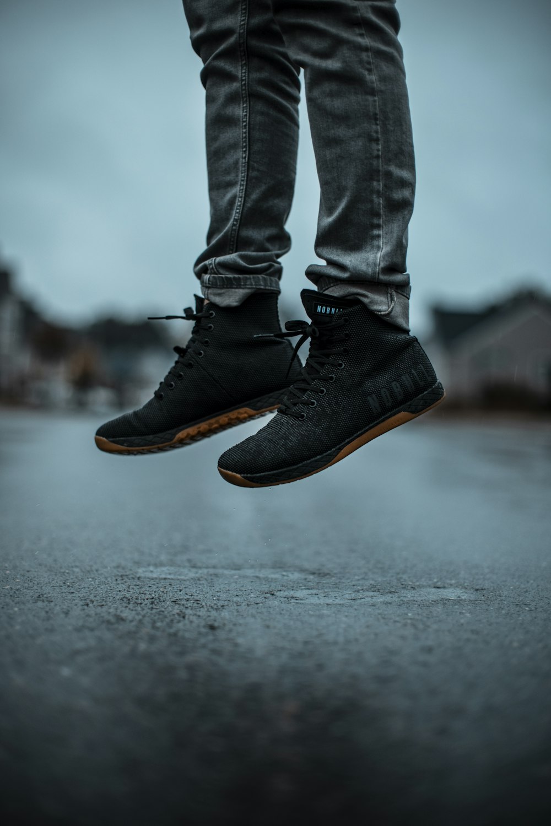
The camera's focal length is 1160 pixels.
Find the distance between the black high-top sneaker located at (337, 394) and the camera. approximately 141 cm
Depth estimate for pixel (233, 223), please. approximately 149 cm
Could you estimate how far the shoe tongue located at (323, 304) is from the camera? approximately 141 cm
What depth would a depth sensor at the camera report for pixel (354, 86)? approximately 136 cm
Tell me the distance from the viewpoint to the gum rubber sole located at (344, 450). approximately 139 cm
